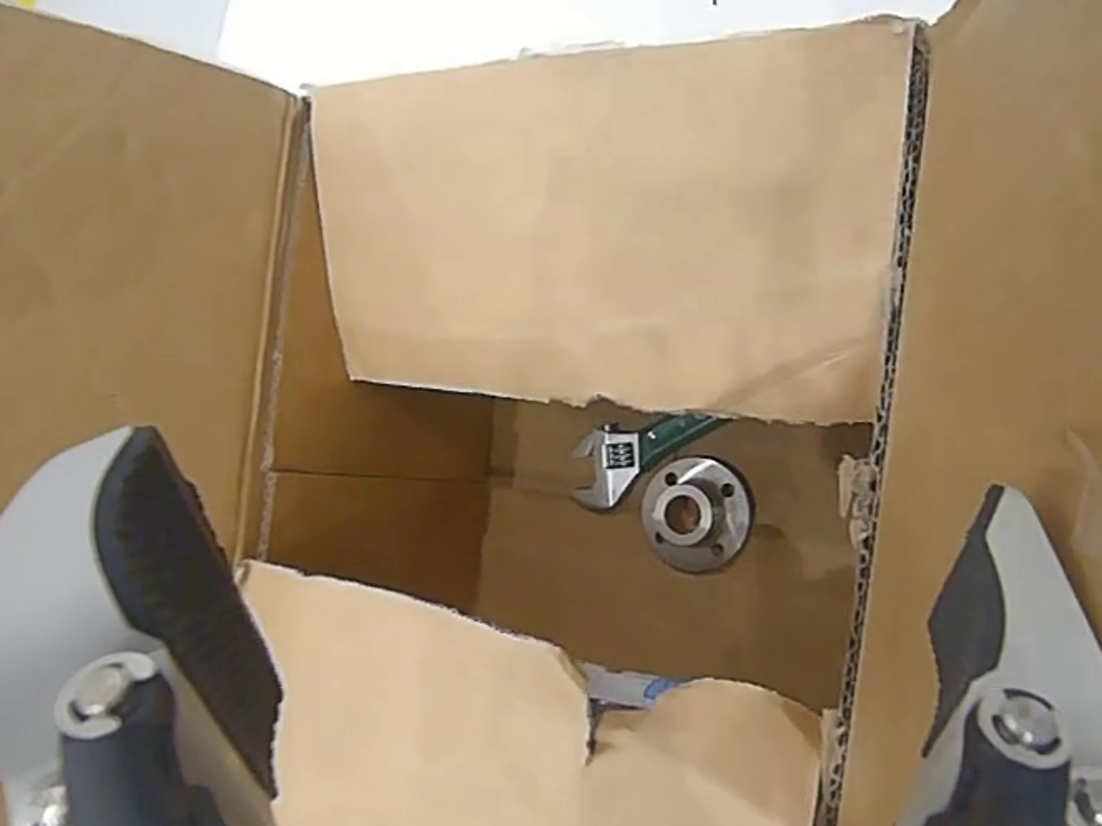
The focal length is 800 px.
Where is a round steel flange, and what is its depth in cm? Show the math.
Pixel: (695, 519)
Endpoints: (684, 458), (712, 571)
Span in pixels = sqrt((712 - 684)^2 + (571 - 458)^2) = 116 px
True span: about 5.7 cm
Distance = focal length * true span / span in pixels = 800 * 5.7 / 116 = 39.3 cm
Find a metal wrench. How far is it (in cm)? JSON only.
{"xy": [614, 457], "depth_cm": 41.5}
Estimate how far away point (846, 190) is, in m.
0.232
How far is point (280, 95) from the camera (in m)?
0.315
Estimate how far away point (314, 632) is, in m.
0.285
